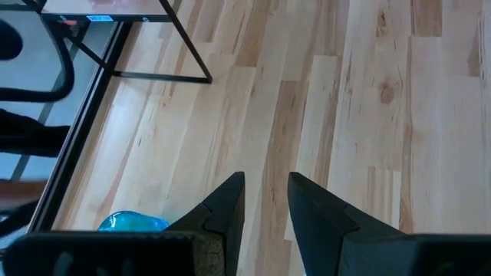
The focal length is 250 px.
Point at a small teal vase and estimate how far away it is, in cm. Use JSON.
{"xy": [125, 221], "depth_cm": 28.2}
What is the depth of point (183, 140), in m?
0.392
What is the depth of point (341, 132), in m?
0.345
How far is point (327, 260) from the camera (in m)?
0.067
